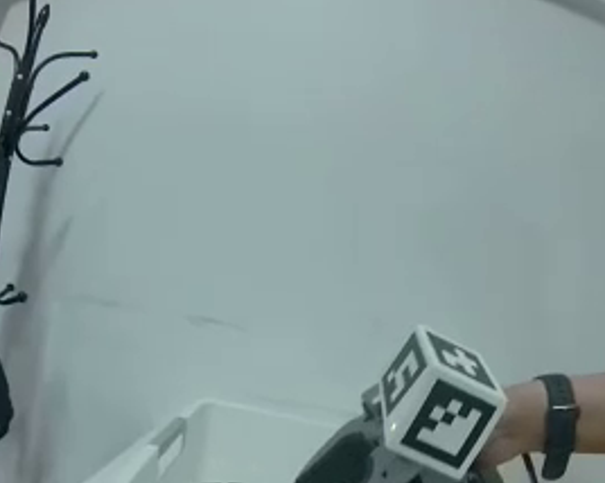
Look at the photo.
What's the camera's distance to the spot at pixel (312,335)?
about 73.2 cm
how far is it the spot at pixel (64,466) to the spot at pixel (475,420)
about 102.5 cm
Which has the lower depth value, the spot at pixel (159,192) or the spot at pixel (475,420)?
the spot at pixel (475,420)
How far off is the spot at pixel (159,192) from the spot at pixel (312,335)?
about 49.3 cm
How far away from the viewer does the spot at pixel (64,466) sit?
about 66.1 cm
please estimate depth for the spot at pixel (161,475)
about 27.8 cm
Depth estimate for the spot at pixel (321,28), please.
about 84.8 cm
